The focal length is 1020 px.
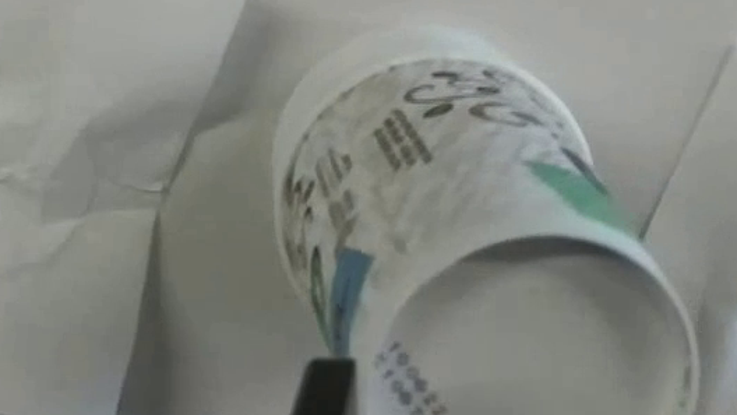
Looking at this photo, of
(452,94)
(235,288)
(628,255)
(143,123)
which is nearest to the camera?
(628,255)

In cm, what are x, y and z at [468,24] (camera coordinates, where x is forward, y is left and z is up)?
(32.4, -3.2, 5.7)

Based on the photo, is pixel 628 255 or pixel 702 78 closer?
pixel 628 255

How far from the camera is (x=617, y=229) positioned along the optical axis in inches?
6.85

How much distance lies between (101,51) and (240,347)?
10.6 cm

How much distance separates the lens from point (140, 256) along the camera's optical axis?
331 mm

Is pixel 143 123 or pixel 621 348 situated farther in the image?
pixel 143 123

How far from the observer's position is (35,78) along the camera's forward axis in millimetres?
312

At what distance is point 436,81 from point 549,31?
9.1 cm

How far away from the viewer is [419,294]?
168mm

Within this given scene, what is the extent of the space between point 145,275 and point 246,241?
34mm

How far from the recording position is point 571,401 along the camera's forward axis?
17.9cm

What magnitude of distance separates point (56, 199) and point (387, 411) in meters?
0.180

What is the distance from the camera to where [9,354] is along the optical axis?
324 millimetres

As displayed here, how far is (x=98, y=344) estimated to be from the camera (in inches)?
12.85

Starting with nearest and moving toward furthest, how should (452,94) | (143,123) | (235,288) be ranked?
(452,94) < (143,123) < (235,288)

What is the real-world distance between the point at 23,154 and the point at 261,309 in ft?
0.291

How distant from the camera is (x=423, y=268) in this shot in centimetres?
16.8

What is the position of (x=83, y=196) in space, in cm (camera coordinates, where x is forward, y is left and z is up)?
(32.3, 8.7, 0.3)

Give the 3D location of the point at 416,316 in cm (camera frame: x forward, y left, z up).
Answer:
(17.1, -0.8, -1.8)

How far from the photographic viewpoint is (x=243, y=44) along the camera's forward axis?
12.60 inches

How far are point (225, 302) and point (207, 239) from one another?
23mm
